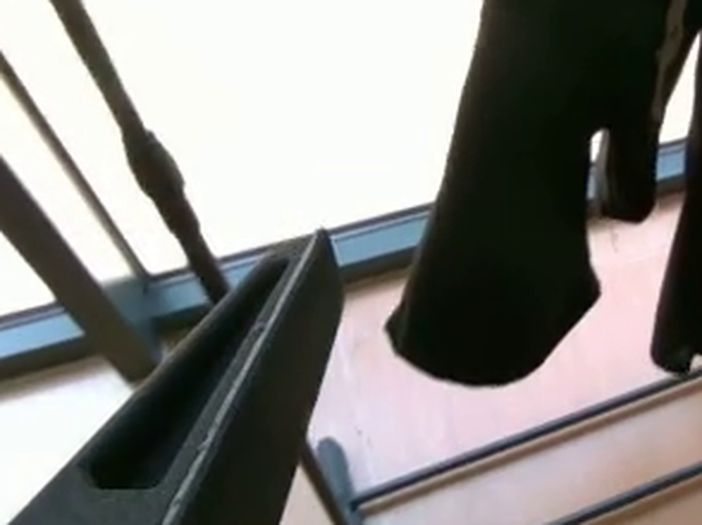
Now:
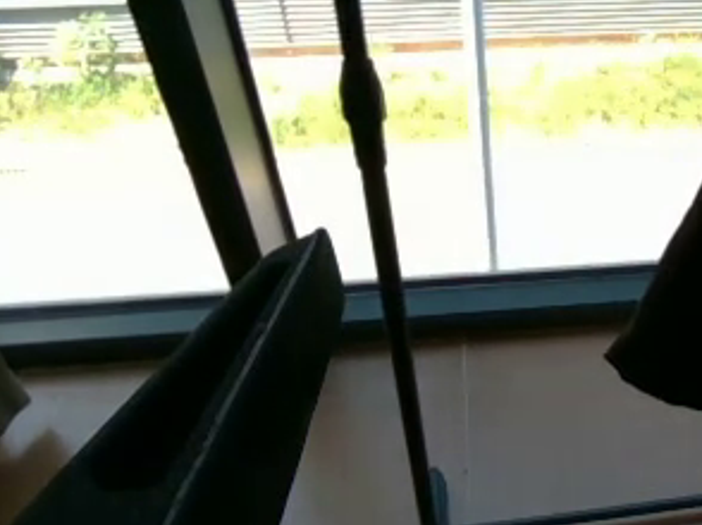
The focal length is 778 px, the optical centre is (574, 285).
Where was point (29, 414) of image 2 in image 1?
out of view
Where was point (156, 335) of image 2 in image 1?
out of view
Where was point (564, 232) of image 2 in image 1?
[406, 170]
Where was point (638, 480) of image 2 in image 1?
[527, 404]
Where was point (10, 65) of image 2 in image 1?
out of view
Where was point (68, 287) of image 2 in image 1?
out of view
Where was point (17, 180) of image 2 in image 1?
out of view
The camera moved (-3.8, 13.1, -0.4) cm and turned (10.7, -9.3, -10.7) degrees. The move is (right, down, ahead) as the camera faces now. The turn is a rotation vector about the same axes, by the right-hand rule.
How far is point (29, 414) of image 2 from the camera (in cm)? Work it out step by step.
Same point in image 1: out of view, so can't triangulate
Depth by eye ≈ 142.5 cm
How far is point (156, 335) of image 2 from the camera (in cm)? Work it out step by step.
Same point in image 1: out of view, so can't triangulate
Depth by eye ≈ 149.5 cm
